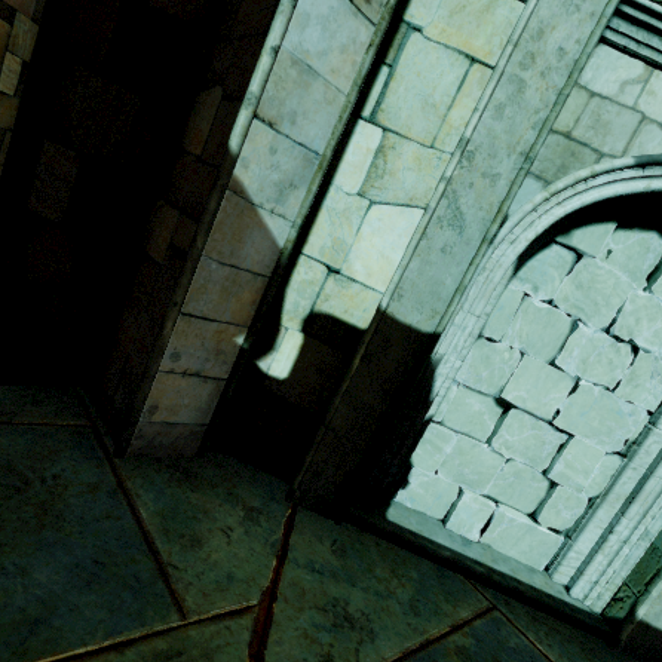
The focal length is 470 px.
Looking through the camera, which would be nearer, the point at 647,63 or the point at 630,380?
the point at 647,63

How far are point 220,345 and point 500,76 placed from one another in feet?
9.96

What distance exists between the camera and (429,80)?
406 centimetres

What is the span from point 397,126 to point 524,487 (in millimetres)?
3830

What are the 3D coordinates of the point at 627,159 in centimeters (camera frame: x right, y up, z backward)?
(241, 139, -408)

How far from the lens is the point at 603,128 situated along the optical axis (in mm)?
4105

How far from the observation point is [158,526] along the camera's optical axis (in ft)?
11.0

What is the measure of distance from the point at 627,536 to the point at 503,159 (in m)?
3.82

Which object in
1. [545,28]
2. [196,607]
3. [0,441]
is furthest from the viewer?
[545,28]

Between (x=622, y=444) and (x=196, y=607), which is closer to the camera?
(x=196, y=607)

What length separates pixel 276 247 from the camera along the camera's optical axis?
4023mm

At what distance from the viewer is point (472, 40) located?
4.00 metres

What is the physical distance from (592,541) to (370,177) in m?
4.28

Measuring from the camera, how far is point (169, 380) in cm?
391

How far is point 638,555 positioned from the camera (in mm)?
4653

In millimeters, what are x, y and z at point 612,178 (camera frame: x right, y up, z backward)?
(2342, 1259, -4160)

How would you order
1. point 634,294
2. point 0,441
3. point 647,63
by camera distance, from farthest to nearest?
point 634,294
point 647,63
point 0,441

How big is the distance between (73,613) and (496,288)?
4092 mm

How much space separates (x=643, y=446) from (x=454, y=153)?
339 centimetres

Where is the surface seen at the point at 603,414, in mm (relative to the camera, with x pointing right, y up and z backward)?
(2696, -848, -4813)

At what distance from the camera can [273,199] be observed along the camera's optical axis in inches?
150

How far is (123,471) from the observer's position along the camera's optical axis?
3.76m

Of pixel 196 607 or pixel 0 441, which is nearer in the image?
pixel 196 607
